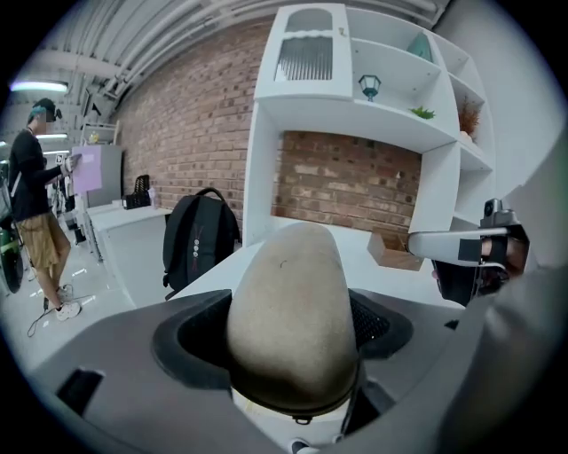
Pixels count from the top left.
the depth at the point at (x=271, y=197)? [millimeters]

625mm

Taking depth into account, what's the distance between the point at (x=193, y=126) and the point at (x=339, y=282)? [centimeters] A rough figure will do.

120cm

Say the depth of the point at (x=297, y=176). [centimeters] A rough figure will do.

66cm

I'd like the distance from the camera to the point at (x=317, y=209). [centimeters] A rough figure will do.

68cm

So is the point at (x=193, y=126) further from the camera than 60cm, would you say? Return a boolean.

True

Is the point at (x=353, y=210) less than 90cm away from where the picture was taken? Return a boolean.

True

